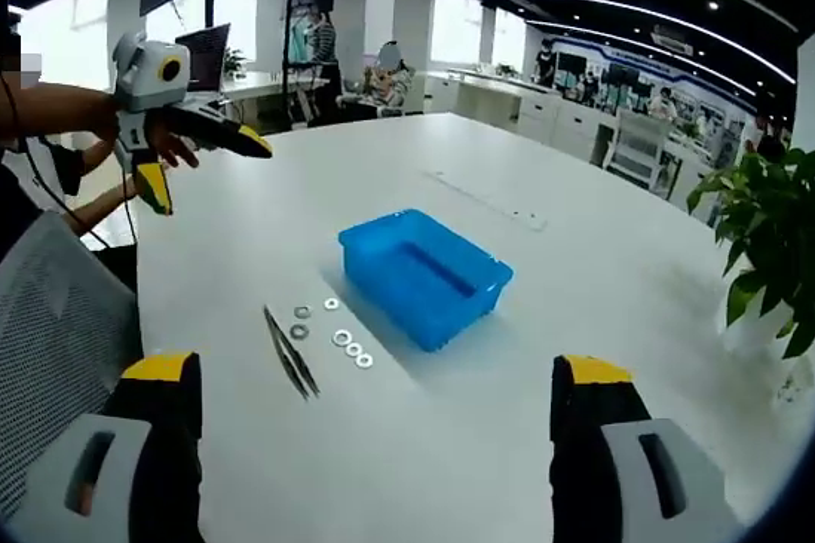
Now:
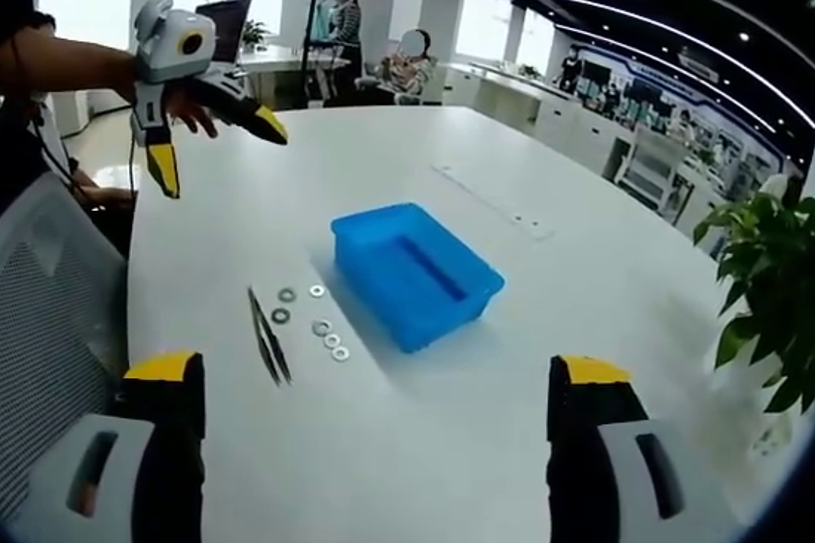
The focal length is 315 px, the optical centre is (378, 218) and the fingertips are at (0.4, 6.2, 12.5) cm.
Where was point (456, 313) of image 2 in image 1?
[469, 309]
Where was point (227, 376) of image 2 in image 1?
[252, 394]
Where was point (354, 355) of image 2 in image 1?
[377, 360]
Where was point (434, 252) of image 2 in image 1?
[440, 254]
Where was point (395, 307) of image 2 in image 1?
[410, 310]
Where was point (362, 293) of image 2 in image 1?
[376, 300]
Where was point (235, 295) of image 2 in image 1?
[249, 314]
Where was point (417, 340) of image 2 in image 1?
[437, 339]
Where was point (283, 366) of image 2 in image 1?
[309, 379]
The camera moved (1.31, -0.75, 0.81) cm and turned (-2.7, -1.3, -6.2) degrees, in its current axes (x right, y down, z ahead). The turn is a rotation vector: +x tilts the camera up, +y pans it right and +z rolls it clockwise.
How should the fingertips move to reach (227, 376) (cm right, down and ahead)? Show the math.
Match in image 1: (252, 394)
Lens distortion: too large to triangulate
Depth by eye ≈ 22.5 cm
Right of the camera ≈ -13.1 cm
Down from the camera ≈ 13.6 cm
From the fingertips = (right, down, depth) − fingertips = (-13.1, 13.6, 22.5) − (0.4, 6.2, 12.5) = (-13.5, 7.4, 10.0) cm
Is that point where the fingertips would close? no
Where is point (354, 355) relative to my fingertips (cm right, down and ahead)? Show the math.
Match in image 1: (377, 360)
Lens distortion: small
Corrected for the turn = (377, 360) rotated by (2.7, 1.3, 6.2) degrees = (370, 342)
Disparity in x = 370 − 354 = 16 px
Pixels from centre = 370 − 378 = -8 px
Depth = (focal length × move right − pixels from centre × move ahead) / disparity = (315 × 1.31 − (-8) × 0.81) / 16 = (412.65 − (-6.48)) / 16 = 419.13 / 16 = 26.2 cm
Right of the camera ≈ -2.2 cm
Down from the camera ≈ 12.2 cm
From the fingertips = (right, down, depth) − fingertips = (-2.2, 12.2, 26.2) − (0.4, 6.2, 12.5) = (-2.6, 6.0, 13.7) cm
Is that point where the fingertips would close? no
